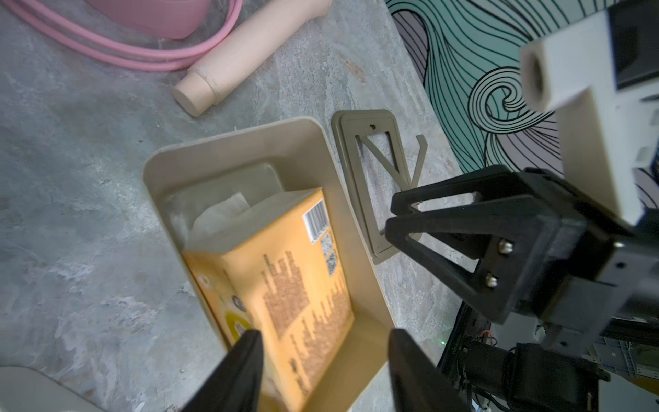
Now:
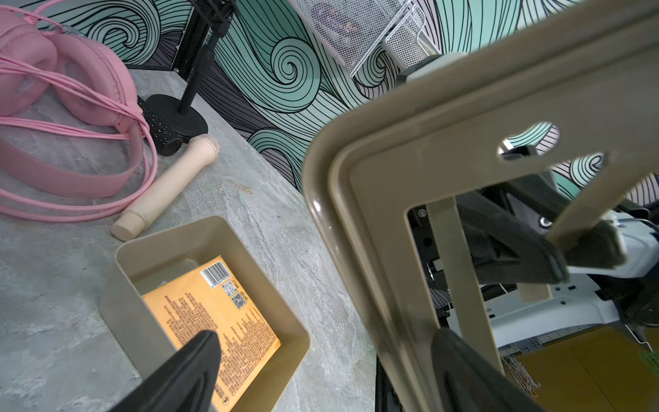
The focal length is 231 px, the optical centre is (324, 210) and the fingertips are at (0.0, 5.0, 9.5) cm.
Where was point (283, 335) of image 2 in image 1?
[358, 307]
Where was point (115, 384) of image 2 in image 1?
[162, 292]
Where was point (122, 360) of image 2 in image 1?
[171, 268]
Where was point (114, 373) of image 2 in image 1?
[162, 280]
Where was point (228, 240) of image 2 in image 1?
[323, 163]
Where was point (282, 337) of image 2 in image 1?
[357, 309]
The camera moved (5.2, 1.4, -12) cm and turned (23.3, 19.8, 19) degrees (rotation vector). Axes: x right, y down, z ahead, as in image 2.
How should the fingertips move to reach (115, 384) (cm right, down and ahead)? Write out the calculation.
Same point in image 1: (162, 292)
Lens distortion: small
With the camera's turn undone = (162, 292) rotated by (-23.3, -19.8, -19) degrees = (-40, 655)
Disparity in y = 655 − 384 = 271 px
Pixels from centre = 655 − 210 = 445 px
Depth = (focal length × move down − pixels from centre × move ahead) ÷ disparity = (231 × 1.4 − 445 × (-12)) ÷ 271 = (323.4 − (-5340)) ÷ 271 = 5663.4 ÷ 271 = 20.9 cm
Right of the camera ≈ -19.0 cm
Down from the camera ≈ 14.8 cm
From the fingertips = (right, down, depth) − fingertips = (-19.0, 14.8, 20.9) − (0.0, 5.0, 9.5) = (-19.0, 9.8, 11.4) cm
Is that point where the fingertips would close? no
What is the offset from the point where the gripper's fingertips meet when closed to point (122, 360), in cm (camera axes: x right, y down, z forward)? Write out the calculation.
Same point in image 1: (171, 268)
Lens distortion: small
With the camera's turn undone = (171, 268) rotated by (-23.3, -19.8, -19) degrees = (-8, 569)
Disparity in y = 569 − 360 = 209 px
Pixels from centre = 569 − 210 = 359 px
Depth = (focal length × move down − pixels from centre × move ahead) ÷ disparity = (231 × 1.4 − 359 × (-12)) ÷ 209 = (323.4 − (-4308)) ÷ 209 = 4631.4 ÷ 209 = 22.2 cm
Right of the camera ≈ -19.6 cm
Down from the camera ≈ 13.6 cm
From the fingertips = (right, down, depth) − fingertips = (-19.6, 13.6, 22.2) − (0.0, 5.0, 9.5) = (-19.6, 8.6, 12.7) cm
Is that point where the fingertips would close? no
